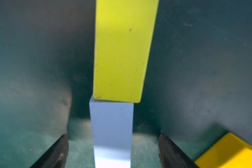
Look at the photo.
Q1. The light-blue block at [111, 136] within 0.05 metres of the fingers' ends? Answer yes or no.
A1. Yes.

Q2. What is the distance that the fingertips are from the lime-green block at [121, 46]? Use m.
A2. 0.077 metres.

